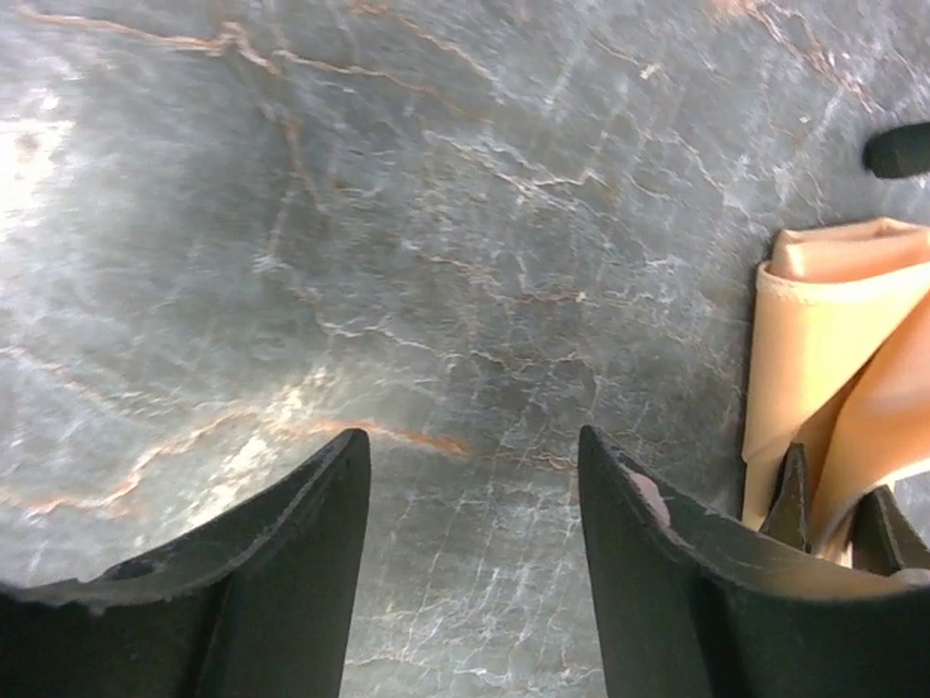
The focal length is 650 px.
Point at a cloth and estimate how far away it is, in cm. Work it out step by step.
Position in the image: (912, 376)
Edge pixels: (812, 232), (927, 470)
Size in the image = sqrt((927 - 812)^2 + (470 - 232)^2) = 264 px
Real size ≈ 9.5 cm
Depth = focal length * real size / size in the image = 650 * 9.5 / 264 = 23.4 cm
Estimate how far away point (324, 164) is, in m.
0.168
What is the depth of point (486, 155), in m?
0.185
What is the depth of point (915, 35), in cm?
23.9
